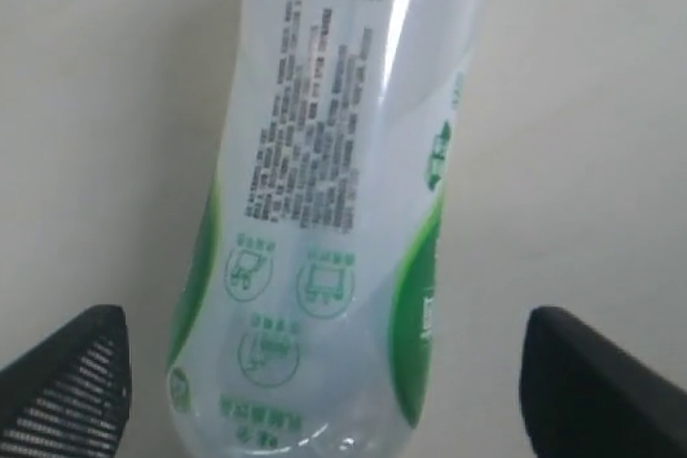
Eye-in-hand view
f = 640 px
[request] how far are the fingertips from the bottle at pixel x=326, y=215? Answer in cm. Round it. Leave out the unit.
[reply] 3
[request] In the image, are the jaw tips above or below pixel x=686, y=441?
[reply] above
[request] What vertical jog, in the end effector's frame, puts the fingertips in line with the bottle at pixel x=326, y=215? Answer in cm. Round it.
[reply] 2 up
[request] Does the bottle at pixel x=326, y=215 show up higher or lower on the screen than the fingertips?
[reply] higher
